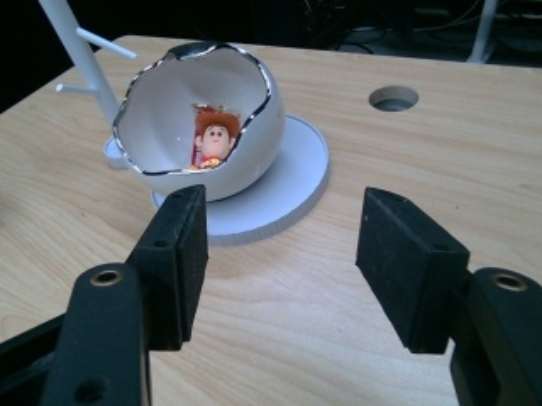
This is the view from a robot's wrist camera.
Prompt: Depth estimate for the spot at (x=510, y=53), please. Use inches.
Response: It's about 62.1 in away.

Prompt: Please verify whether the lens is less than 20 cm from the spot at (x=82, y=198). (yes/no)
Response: No

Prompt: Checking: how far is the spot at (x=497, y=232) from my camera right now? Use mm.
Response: It's roughly 264 mm from the lens.

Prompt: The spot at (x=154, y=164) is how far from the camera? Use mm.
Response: It's about 324 mm away.

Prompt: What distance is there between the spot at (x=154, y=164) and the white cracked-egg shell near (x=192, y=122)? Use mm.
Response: roughly 57 mm

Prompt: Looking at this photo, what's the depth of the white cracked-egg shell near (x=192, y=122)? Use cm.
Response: The camera is 34.9 cm from the white cracked-egg shell near (x=192, y=122).

